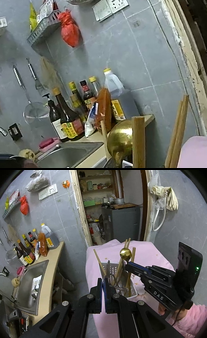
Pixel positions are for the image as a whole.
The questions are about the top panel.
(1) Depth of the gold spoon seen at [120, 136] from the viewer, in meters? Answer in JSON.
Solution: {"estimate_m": 0.13}
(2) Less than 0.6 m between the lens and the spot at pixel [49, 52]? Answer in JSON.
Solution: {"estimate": false}
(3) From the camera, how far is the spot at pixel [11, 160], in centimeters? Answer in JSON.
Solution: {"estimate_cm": 12}
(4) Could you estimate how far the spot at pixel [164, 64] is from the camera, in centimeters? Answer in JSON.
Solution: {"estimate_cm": 67}
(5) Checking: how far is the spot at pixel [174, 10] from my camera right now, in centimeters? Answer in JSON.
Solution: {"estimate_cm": 59}
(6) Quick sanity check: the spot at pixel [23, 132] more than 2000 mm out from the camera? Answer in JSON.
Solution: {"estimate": false}
